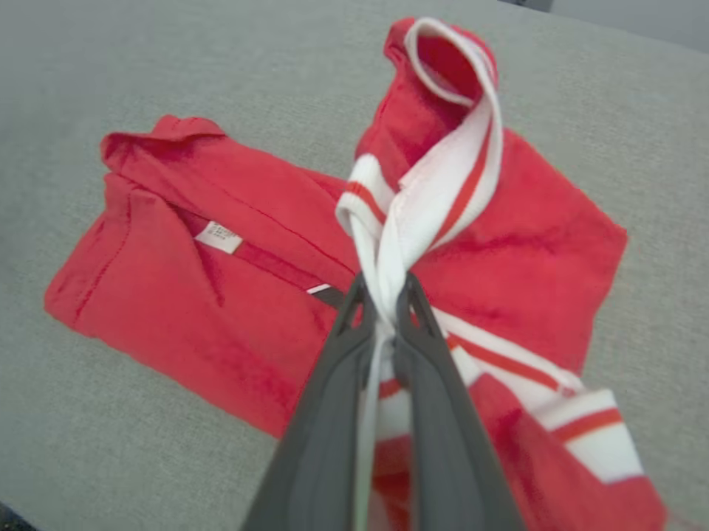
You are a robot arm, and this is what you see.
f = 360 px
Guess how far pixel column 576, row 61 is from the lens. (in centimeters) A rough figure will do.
26 centimeters
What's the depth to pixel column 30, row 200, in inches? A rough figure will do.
10 inches
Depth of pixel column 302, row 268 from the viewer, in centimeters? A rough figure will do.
21 centimeters
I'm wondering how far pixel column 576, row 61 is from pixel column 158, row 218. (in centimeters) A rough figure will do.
31 centimeters
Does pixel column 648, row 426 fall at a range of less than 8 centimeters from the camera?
no
